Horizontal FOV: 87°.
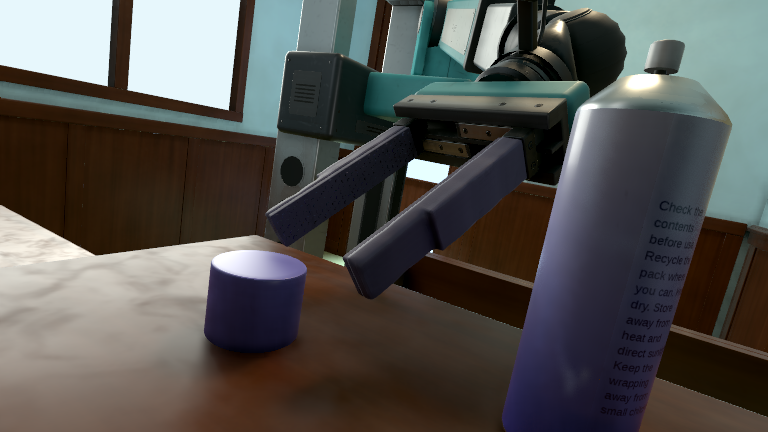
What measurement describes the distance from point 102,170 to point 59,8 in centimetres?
69.6

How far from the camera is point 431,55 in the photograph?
86.6cm

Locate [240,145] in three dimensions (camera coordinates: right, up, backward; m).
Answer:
(-0.916, 0.450, -2.602)

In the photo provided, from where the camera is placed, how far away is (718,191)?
210.2cm

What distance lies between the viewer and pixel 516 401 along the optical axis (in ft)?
0.508

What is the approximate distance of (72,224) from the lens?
6.171 feet

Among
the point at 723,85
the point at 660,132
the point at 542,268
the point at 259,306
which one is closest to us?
the point at 660,132

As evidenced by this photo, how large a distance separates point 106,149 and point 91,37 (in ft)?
1.635

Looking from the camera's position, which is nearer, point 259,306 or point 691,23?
point 259,306

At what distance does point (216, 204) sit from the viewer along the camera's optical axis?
2.549 m

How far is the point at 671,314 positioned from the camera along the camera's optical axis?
0.134 meters

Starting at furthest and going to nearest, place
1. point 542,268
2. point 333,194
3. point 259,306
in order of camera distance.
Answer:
1. point 333,194
2. point 259,306
3. point 542,268

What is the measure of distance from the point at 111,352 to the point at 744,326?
2452 mm

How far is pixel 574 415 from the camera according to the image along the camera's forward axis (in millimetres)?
138

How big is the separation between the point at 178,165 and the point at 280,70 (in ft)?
3.159

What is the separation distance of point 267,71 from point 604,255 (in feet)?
9.297

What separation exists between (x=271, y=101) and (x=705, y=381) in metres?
2.726

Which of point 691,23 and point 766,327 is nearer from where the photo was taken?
point 766,327

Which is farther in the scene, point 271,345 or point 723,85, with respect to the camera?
point 723,85

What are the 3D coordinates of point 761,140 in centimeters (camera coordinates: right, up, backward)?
(185.9, 37.2, -200.8)

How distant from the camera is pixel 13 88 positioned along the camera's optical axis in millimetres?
1612

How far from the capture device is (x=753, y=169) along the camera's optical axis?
2.029m

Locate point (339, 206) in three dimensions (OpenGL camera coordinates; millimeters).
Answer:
(-30, 6, -272)
